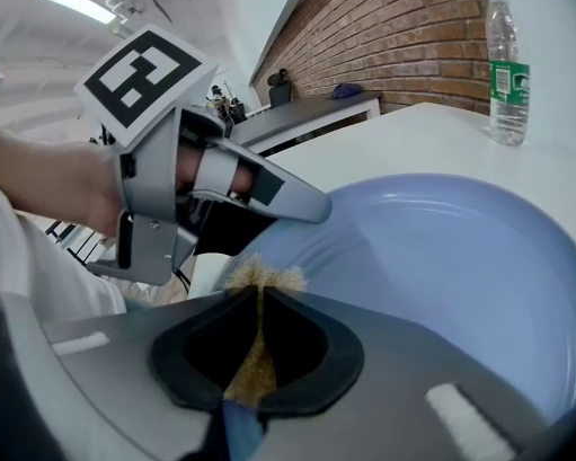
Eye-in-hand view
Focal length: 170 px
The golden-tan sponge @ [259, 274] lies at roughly 11.0 centimeters from the camera.
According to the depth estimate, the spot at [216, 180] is 10.3 centimeters from the camera.
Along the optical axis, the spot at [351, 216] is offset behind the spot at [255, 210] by 2.2 centimeters.
